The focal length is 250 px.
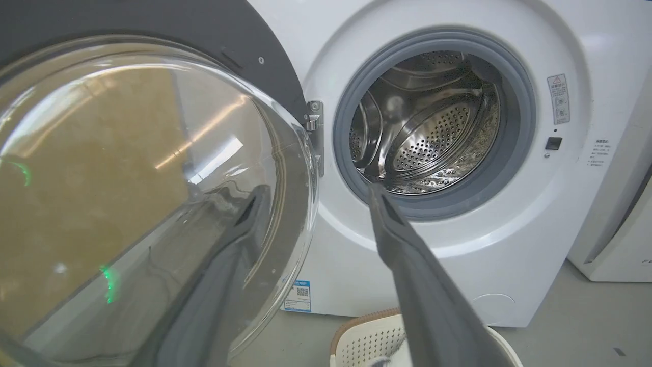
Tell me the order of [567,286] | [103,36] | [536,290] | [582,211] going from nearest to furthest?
[103,36], [582,211], [536,290], [567,286]

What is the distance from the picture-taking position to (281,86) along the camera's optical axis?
1.040 feet

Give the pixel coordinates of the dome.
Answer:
(127, 152)

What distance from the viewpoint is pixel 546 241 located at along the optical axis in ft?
1.506

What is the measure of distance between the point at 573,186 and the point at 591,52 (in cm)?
21.8

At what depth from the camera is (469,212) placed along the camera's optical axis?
474 mm

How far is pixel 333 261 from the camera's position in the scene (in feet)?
1.761

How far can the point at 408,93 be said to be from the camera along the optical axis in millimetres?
740

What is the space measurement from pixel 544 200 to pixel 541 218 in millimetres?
34

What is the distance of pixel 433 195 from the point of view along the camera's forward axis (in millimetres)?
510

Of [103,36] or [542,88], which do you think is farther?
[542,88]

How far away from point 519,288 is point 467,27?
1.740 feet

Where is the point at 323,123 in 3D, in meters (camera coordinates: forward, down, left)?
(0.436, -0.097, 0.000)

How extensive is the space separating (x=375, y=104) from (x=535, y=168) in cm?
45.1

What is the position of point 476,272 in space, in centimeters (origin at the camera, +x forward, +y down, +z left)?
(50.7, 19.8, -32.0)

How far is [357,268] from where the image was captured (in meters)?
0.538

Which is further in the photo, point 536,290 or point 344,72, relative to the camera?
point 536,290

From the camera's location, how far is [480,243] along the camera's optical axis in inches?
19.08
